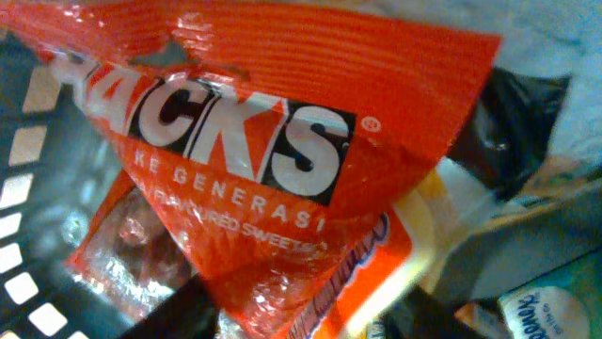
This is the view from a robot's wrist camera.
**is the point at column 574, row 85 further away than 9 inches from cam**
no

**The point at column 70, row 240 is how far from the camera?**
Its depth is about 20.8 centimetres.

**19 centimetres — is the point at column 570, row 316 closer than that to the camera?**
yes

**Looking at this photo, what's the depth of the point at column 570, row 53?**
Looks like 8.9 centimetres.

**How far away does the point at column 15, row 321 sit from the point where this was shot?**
It's 19.8 centimetres away.

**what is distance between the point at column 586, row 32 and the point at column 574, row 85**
Close to 1.5 centimetres.

